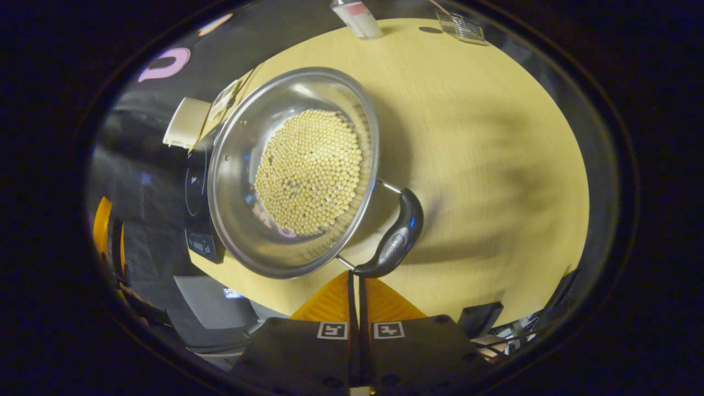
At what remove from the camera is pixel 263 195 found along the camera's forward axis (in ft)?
0.795

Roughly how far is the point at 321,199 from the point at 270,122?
17.1 cm

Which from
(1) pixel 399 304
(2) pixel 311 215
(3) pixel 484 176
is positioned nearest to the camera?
(1) pixel 399 304

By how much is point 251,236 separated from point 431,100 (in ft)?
1.037

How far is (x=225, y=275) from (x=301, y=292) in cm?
28.5

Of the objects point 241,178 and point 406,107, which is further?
point 241,178

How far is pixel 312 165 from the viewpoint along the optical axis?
208 mm

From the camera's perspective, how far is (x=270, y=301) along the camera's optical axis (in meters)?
0.268

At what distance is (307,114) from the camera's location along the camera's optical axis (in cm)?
21.1

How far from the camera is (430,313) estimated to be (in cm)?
16.0

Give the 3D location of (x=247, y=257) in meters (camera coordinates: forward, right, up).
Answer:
(0.193, -0.139, -0.082)

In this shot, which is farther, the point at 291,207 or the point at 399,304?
the point at 291,207

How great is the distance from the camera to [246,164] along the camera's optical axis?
0.815 feet

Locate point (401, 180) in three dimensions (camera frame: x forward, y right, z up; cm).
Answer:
(18.1, 5.1, 2.6)

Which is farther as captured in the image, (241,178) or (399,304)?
(241,178)

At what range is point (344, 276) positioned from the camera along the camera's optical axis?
0.408 feet

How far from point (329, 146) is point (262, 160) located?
0.122m

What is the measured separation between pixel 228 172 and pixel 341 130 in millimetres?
197

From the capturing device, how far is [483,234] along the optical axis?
0.145m

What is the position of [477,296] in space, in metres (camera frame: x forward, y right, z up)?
(0.140, 0.146, -0.125)

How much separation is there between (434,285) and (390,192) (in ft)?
0.427

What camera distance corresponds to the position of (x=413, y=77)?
174 mm

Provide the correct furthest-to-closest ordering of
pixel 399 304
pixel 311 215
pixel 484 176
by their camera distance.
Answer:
1. pixel 311 215
2. pixel 484 176
3. pixel 399 304
